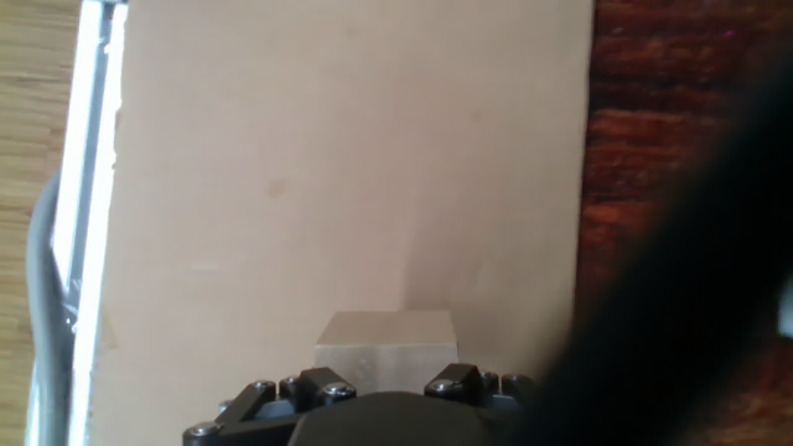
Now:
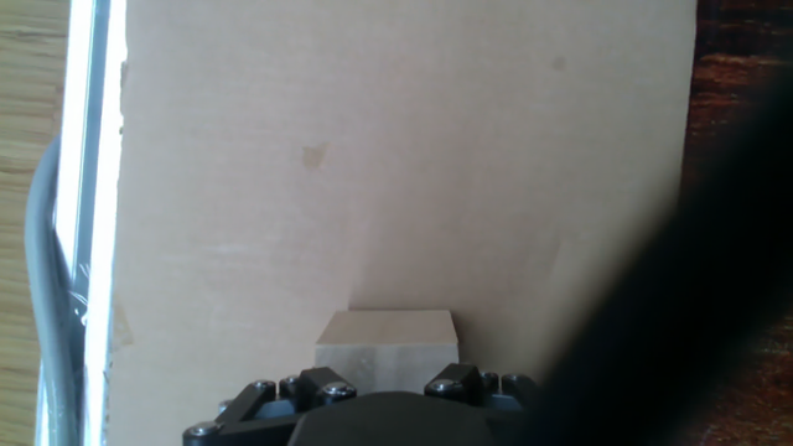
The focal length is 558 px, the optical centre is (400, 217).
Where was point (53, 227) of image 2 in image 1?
[51, 250]
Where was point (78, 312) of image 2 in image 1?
[69, 322]
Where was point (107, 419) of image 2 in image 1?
[90, 415]
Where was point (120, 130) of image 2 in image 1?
[114, 166]
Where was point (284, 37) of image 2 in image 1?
[255, 91]
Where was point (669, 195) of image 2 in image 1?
[570, 223]
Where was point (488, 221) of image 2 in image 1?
[422, 244]
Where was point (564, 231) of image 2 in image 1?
[484, 252]
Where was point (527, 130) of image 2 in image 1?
[453, 169]
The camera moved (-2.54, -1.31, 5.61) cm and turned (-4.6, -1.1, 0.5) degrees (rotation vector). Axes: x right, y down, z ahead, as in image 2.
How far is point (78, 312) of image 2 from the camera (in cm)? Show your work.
Same point in image 1: (69, 322)
Lens distortion: small
Without the rotation = (69, 322) rotated by (4.6, 1.1, -0.5) degrees = (88, 278)
Disparity in y = 278 − 312 = -34 px
Pixels from centre = 278 − 217 = 61 px
Depth = (focal length × move down − pixels from centre × move ahead) ÷ disparity = (558 × (-1.31) − 61 × 5.61) ÷ (-34) = (-730.98 − 342.21) ÷ (-34) = -1073.19 ÷ (-34) = 31.6 cm
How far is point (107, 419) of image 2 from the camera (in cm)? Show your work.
Same point in image 1: (90, 415)
Lens distortion: small
Without the rotation = (90, 415) rotated by (4.6, 1.1, -0.5) degrees = (113, 367)
Disparity in y = 367 − 419 = -52 px
Pixels from centre = 367 − 217 = 150 px
Depth = (focal length × move down − pixels from centre × move ahead) ÷ disparity = (558 × (-1.31) − 150 × 5.61) ÷ (-52) = (-730.98 − 841.5) ÷ (-52) = -1572.48 ÷ (-52) = 30.2 cm
